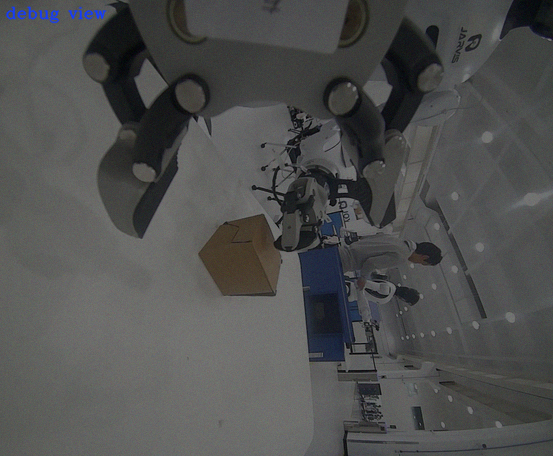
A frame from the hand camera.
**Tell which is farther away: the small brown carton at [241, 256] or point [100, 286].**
The small brown carton at [241, 256]

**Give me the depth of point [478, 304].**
174.6 inches

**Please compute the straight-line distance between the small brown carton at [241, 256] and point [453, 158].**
240.8 inches

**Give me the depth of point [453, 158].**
173.2 inches

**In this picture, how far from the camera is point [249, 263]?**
10.6 inches

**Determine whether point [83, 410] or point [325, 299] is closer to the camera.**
Point [83, 410]

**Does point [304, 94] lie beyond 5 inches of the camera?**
No

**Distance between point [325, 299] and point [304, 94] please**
57.2 inches

